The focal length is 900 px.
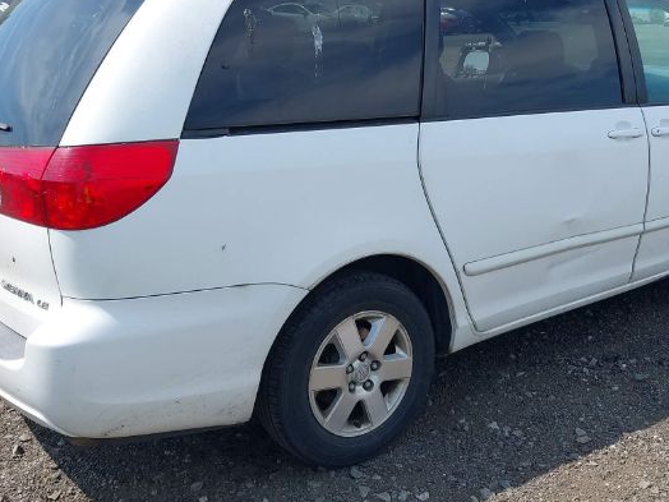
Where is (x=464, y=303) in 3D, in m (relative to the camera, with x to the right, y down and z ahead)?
(0.53, 0.21, 3.63)

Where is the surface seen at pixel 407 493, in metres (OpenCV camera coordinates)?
(0.27, 0.89, 3.31)

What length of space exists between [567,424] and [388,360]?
883 millimetres

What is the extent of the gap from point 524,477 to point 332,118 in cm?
152

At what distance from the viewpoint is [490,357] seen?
4.43 metres

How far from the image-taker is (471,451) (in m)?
3.58

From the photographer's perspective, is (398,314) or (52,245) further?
(398,314)

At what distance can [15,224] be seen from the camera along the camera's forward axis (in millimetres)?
2998

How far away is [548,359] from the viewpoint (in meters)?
4.37

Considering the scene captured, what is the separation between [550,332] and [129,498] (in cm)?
234

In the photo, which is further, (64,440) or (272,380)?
(64,440)

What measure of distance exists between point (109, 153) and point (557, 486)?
1.98 m

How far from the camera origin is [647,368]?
4.22 metres

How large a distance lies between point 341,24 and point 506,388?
1.83 metres

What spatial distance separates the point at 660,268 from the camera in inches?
175

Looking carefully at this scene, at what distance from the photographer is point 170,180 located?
2855 mm

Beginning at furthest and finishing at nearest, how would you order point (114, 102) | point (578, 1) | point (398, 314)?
1. point (578, 1)
2. point (398, 314)
3. point (114, 102)

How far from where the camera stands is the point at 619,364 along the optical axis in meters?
4.27

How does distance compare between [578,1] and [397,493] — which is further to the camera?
[578,1]

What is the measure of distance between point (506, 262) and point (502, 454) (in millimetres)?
770

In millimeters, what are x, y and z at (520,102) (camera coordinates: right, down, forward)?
(785, -626, 3734)

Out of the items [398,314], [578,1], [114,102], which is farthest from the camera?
[578,1]

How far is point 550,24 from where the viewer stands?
3925 mm
